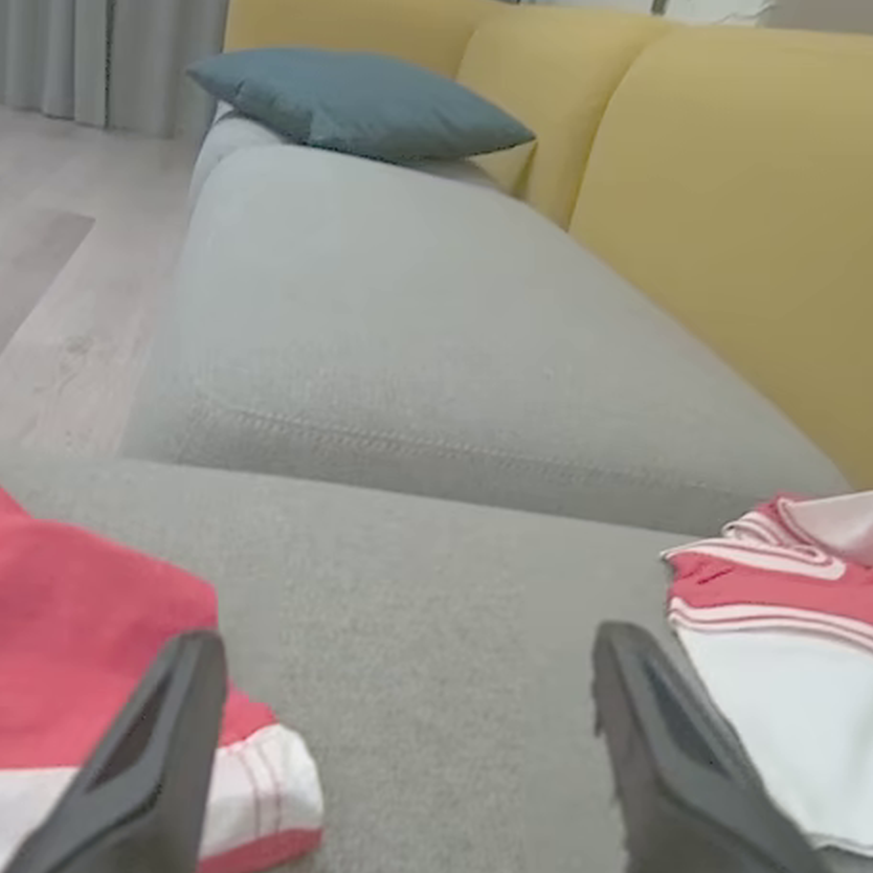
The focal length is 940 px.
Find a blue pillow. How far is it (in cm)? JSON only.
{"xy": [347, 100], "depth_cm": 156.6}
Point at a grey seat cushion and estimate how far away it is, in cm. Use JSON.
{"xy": [406, 349], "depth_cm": 69.1}
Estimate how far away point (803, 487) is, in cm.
70.8
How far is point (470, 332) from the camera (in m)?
0.744
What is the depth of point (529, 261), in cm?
107.3
